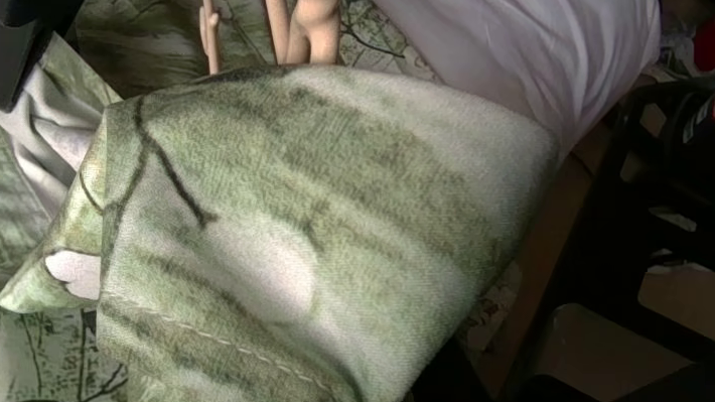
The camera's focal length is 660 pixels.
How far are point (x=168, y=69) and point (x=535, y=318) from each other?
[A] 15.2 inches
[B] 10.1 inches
B
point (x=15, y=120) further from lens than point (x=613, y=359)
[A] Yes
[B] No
B
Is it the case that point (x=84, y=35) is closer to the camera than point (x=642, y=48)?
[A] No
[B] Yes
B
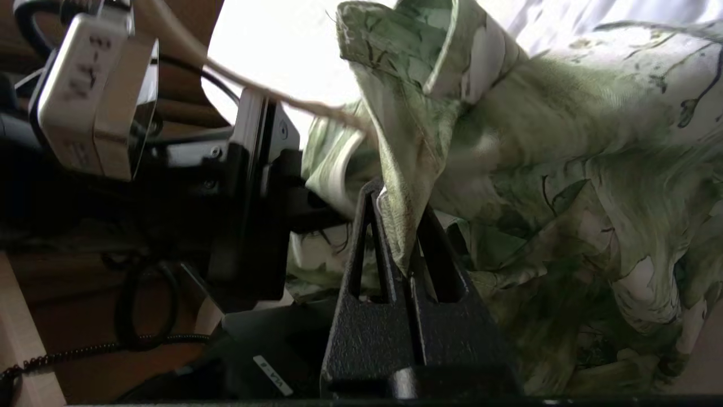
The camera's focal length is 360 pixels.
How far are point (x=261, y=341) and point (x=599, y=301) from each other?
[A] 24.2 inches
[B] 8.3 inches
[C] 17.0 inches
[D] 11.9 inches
D
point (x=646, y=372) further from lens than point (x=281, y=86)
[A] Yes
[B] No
B
